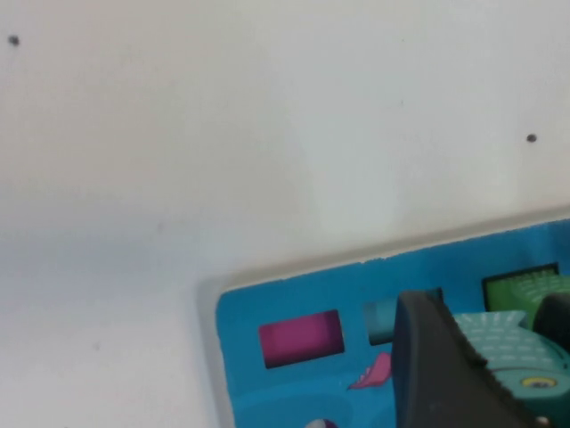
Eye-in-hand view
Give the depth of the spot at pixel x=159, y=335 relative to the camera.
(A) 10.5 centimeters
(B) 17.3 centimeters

(B) 17.3 centimeters

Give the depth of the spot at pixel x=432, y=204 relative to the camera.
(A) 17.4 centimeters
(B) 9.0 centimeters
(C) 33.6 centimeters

(A) 17.4 centimeters

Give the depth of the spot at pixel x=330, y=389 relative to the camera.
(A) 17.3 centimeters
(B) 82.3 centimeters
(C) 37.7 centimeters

(A) 17.3 centimeters

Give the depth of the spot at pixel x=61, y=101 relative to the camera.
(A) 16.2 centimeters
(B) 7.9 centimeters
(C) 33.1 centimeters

(A) 16.2 centimeters

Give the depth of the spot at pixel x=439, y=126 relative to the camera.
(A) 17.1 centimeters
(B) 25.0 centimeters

(A) 17.1 centimeters

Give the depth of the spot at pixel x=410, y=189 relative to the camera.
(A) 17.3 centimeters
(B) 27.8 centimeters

(A) 17.3 centimeters

